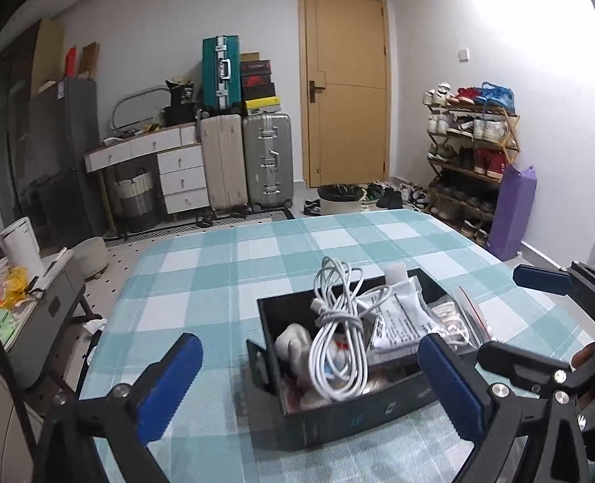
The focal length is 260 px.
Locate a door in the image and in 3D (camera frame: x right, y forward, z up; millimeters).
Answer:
[346, 86], at (430, 2053, 1445)

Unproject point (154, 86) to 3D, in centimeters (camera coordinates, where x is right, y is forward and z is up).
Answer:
(-123.2, 167.5, 135.1)

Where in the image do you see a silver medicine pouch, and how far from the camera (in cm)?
(397, 317), 18.6 cm

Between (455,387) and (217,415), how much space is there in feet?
0.677

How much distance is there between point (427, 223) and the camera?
56.5cm

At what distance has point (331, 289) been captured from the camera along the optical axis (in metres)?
0.231

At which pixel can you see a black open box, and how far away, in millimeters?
(346,418), 142 millimeters

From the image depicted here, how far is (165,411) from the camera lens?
0.062 meters

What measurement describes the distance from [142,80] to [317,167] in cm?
185.4

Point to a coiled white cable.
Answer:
(338,330)

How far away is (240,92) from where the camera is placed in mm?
1659

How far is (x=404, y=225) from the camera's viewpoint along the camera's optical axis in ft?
1.825

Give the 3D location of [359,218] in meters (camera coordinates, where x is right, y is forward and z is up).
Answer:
(0.146, 0.594, 0.054)

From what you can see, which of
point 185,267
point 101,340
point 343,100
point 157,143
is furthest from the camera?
point 343,100

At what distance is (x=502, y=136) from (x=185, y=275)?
160.6 centimetres

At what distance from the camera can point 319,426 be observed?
0.452ft

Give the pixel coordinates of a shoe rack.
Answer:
(472, 157)

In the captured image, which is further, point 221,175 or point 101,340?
point 221,175

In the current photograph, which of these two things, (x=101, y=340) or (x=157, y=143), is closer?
(x=101, y=340)

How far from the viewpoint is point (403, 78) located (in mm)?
1981

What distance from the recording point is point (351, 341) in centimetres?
17.3

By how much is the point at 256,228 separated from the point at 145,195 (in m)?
1.656
